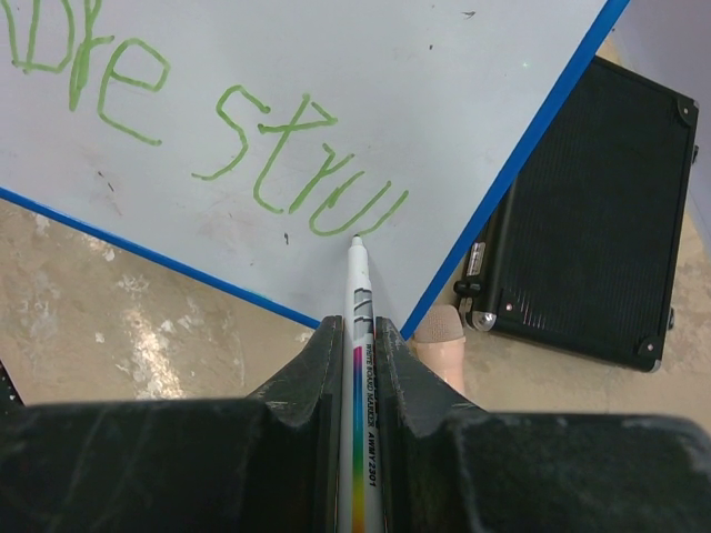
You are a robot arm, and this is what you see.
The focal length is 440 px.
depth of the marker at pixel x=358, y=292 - 15 cm
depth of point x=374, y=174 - 17 cm
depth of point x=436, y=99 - 15 cm
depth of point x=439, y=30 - 14 cm
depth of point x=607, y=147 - 43 cm
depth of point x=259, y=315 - 40 cm
